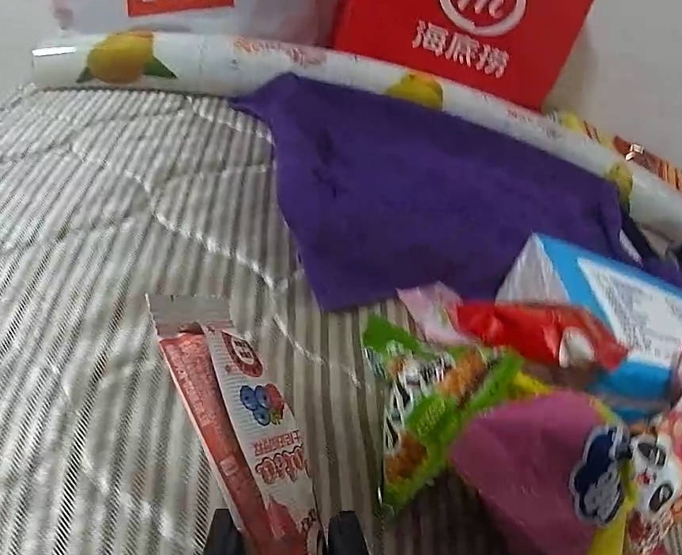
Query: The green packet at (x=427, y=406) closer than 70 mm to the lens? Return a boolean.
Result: False
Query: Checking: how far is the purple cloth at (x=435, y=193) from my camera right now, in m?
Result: 0.357 m.
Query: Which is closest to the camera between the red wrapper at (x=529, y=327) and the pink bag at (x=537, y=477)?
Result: The pink bag.
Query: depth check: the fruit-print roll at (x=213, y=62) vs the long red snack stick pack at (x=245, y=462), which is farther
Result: The fruit-print roll.
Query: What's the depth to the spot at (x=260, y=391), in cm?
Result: 10.8 cm.
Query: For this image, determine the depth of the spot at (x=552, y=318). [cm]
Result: 17.3 cm.
